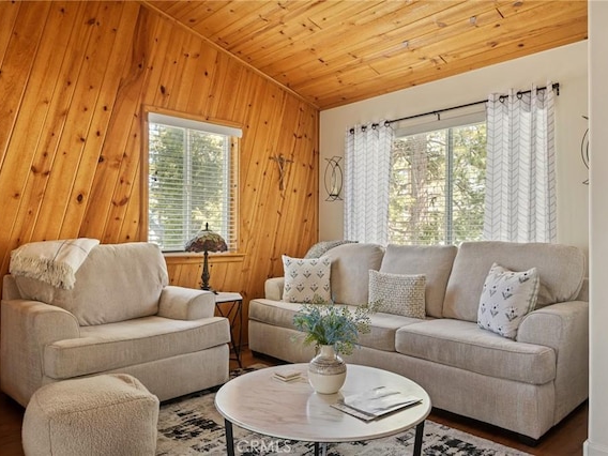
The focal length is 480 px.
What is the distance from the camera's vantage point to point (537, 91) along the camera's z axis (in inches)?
138

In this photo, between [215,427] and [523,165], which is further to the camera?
[523,165]

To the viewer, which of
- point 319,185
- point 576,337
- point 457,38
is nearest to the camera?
point 576,337

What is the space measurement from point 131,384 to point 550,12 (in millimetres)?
3359

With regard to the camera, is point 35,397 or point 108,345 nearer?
point 35,397

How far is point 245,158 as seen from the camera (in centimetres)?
460

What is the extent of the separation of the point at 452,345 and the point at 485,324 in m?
0.32

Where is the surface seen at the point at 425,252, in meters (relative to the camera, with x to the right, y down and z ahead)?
(0.94, 0.19, 3.67)

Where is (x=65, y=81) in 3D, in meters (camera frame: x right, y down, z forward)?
(-1.75, -1.07, 3.52)

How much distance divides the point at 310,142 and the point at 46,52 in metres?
2.61

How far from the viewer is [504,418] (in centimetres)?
247

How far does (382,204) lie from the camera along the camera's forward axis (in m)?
4.49

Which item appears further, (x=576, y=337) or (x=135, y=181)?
(x=135, y=181)

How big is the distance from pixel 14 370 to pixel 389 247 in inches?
108

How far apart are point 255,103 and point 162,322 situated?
2.41m

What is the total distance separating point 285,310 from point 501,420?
5.82 ft

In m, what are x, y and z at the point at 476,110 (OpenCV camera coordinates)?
(1.41, -0.96, 3.87)

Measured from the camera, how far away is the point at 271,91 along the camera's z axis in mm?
4803

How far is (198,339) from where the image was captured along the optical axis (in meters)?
3.13

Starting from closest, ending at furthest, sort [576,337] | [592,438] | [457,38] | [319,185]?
1. [592,438]
2. [576,337]
3. [457,38]
4. [319,185]

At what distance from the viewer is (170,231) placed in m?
4.12

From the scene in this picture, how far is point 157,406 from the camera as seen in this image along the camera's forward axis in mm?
2214

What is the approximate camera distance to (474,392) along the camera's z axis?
102 inches
